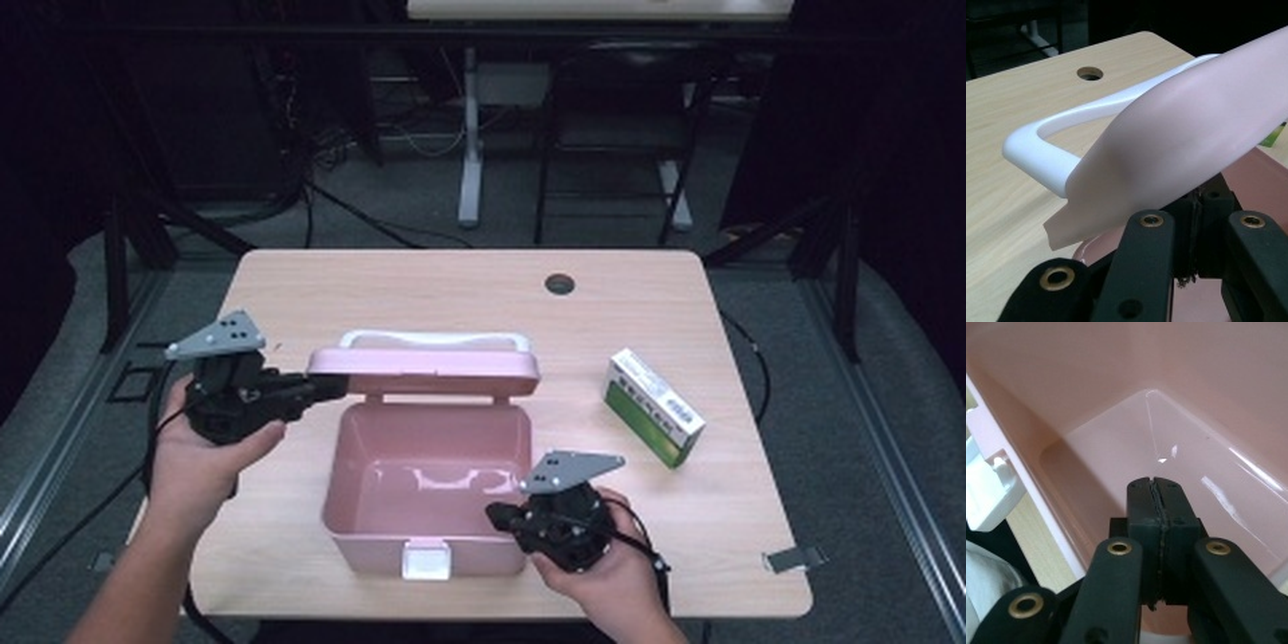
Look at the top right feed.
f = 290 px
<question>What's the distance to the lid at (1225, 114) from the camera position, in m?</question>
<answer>0.076 metres</answer>
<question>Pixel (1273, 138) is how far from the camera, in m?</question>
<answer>0.470 metres</answer>
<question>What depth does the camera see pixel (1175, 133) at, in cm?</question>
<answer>7.5 centimetres</answer>
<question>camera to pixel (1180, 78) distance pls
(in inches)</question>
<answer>3.0 inches</answer>
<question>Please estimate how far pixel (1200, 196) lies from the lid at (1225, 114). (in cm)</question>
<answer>2.5 centimetres</answer>
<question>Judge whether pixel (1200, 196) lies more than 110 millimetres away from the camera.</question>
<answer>no</answer>
